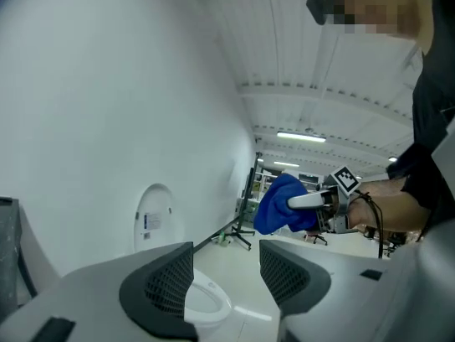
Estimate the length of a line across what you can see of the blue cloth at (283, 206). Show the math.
Real span ~ 10.9 cm
Edges: (281, 174), (285, 225)
Span in the image = sqrt((285 - 281)**2 + (225 - 174)**2) = 51 px
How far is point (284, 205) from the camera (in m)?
0.240
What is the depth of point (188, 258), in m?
0.084
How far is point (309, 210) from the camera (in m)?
0.236
